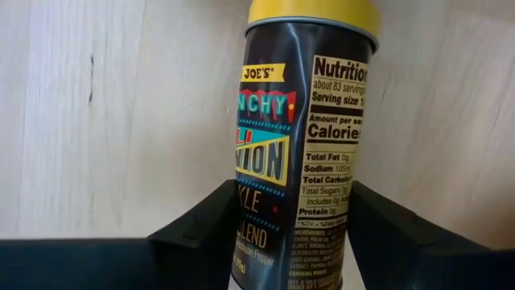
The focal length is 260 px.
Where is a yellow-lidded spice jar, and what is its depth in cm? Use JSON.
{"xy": [302, 138], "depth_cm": 7.9}
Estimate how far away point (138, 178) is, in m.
0.120
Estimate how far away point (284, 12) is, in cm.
7.7
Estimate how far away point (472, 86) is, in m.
0.126
